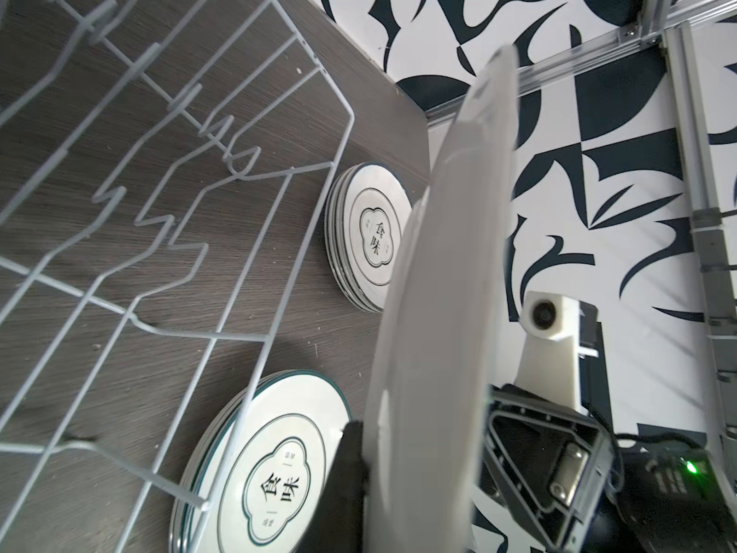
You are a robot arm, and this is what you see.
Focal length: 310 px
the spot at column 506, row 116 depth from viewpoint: 64 mm.
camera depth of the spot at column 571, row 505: 162 mm.
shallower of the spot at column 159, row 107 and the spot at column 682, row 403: The spot at column 159, row 107.
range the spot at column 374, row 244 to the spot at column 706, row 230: 533 mm.
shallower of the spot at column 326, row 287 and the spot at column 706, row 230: The spot at column 326, row 287.
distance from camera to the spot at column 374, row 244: 453 mm.
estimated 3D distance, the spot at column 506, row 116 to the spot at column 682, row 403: 706 mm.
